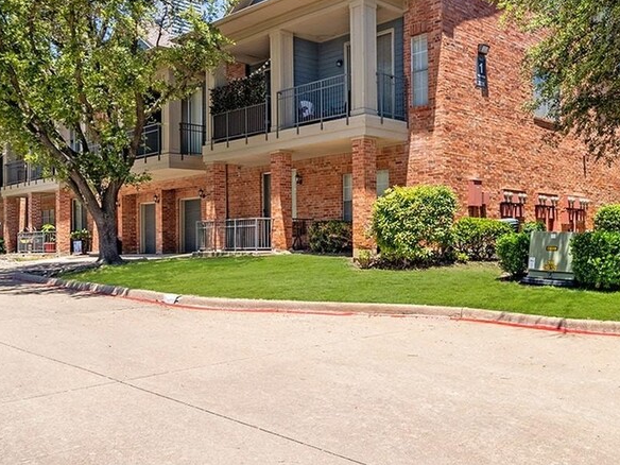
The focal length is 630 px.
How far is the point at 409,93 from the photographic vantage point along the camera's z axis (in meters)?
16.6

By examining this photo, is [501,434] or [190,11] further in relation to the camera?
[190,11]

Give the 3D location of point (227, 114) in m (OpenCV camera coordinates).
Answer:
(-2.63, -3.87, 20.76)

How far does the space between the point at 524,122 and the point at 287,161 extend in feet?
23.7

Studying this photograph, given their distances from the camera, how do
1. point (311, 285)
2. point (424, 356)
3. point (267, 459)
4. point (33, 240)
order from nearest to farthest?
point (267, 459)
point (424, 356)
point (311, 285)
point (33, 240)

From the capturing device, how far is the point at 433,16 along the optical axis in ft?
52.5

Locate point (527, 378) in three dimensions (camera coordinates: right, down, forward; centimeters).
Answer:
(214, 143, 617)

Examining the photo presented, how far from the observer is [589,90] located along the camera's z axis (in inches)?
544

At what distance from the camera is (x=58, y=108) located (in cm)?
1588

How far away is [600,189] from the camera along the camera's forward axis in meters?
21.5

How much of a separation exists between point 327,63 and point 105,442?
54.7 ft

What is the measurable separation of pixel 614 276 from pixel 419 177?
6.55 m

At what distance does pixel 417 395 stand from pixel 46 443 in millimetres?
2913

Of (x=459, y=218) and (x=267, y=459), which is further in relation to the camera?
(x=459, y=218)

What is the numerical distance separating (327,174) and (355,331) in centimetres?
1096

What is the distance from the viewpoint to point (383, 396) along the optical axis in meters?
5.63

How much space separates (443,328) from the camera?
29.9ft

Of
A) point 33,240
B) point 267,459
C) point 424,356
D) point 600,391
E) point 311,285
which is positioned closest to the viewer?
point 267,459

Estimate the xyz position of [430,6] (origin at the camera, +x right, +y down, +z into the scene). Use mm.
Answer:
(3175, -5936, 16085)

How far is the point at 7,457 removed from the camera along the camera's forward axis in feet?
14.6

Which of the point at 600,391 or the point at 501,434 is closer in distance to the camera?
the point at 501,434

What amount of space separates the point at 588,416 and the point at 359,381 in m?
2.12

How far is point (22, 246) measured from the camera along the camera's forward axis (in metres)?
33.5
